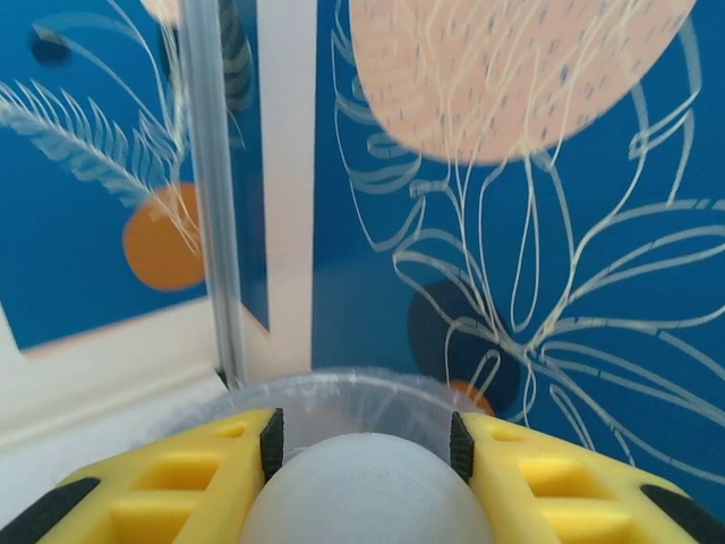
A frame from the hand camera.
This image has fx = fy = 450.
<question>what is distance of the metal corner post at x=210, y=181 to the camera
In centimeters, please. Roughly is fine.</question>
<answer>Around 62 cm.</answer>
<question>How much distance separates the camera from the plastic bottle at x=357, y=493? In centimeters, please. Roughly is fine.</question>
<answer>Around 7 cm.</answer>
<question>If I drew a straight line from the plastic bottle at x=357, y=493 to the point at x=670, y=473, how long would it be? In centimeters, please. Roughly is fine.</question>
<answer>Around 24 cm.</answer>
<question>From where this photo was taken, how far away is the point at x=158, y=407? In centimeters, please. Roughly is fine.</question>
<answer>Around 67 cm.</answer>
